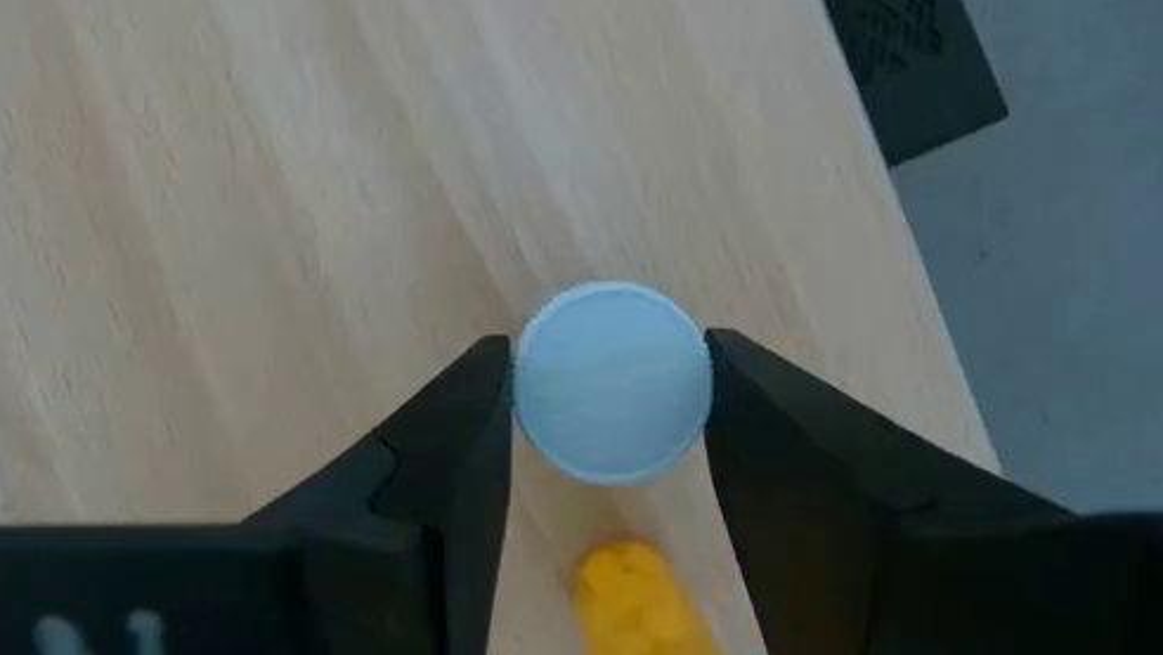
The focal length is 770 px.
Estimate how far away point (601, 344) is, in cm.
10.0
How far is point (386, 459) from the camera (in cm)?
6.8
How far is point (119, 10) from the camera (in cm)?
15.4
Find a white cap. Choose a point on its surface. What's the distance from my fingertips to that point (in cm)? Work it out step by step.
Where the fingertips would meet: at (607, 364), depth ~ 10.9 cm
White cap: at (613, 358), depth ~ 10.0 cm
Ahead = object depth - fingertip depth = 10.0 - 10.9 = -0.9 cm
Right of the fingertips ~ 0.0 cm
Down from the fingertips ~ -0.2 cm
Distance = sqrt(ahead**2 + right**2 + down**2) = sqrt((-0.9)**2 + 0.0**2 + (-0.2)**2) = 0.9 cm
